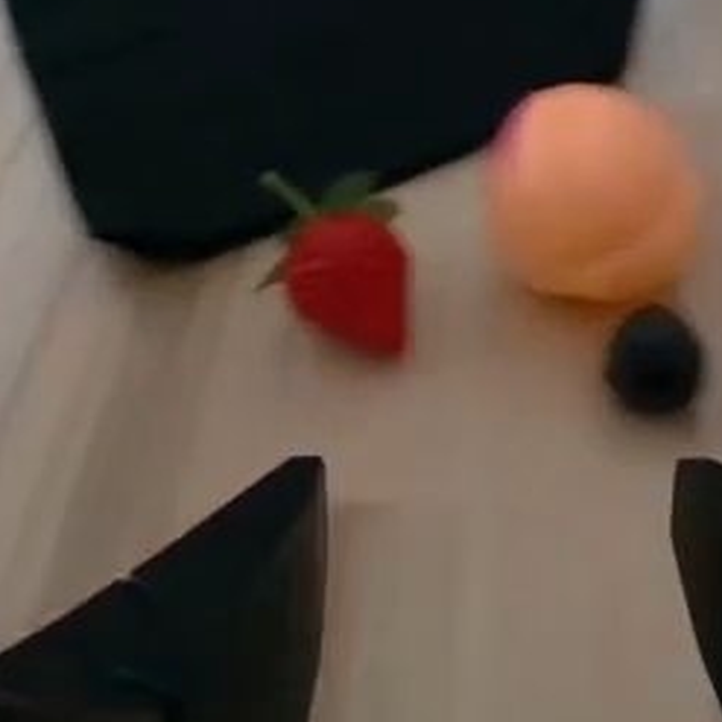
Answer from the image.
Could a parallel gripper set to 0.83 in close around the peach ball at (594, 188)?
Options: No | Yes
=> No
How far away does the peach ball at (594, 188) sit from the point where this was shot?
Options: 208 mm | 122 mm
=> 208 mm
